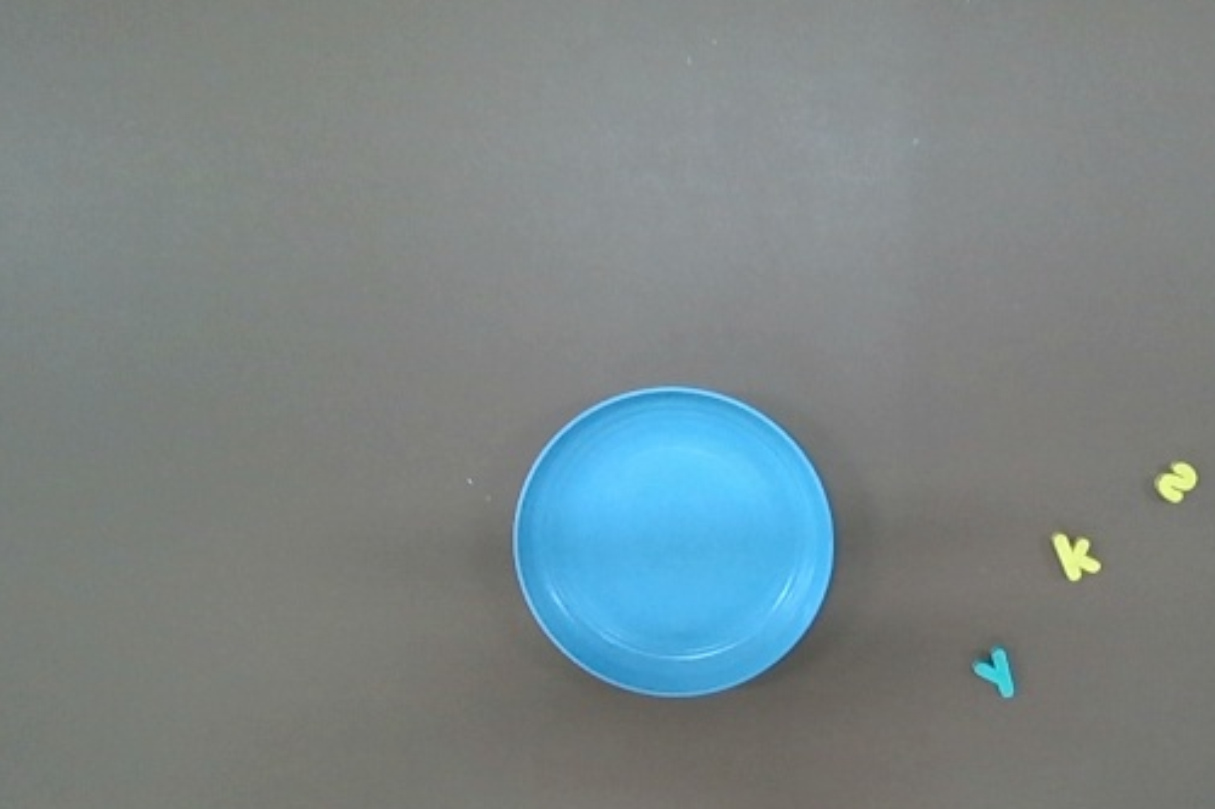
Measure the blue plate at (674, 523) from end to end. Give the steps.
Physical size ~ 19.6 cm
Endpoints: (516, 541), (832, 541)
Size in pixels = 832 - 516 = 316 px
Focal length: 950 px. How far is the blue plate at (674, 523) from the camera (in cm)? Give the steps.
Distance = focal length * physical size / size in pixels = 950 * 19.6 / 316 = 58.9 cm
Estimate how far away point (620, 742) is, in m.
0.636
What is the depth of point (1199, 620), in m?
0.622
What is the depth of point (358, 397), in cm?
59.1
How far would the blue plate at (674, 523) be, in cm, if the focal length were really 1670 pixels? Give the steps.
Distance = focal length * physical size / size in pixels = 1670 * 19.6 / 316 = 103.6 cm
